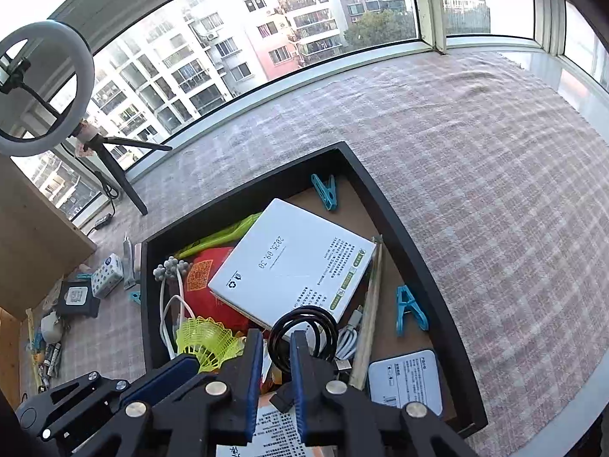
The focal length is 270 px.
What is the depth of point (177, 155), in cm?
51.4
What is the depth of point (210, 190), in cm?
42.1
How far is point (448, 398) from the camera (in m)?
0.19
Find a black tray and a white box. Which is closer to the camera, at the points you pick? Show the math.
Black tray: at (288, 180), depth ≈ 33.0 cm
White box: at (295, 258), depth ≈ 24.7 cm
Comparison: 24.7 < 33.0
Closer: white box
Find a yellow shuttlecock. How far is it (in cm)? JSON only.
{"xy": [202, 338], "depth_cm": 24.7}
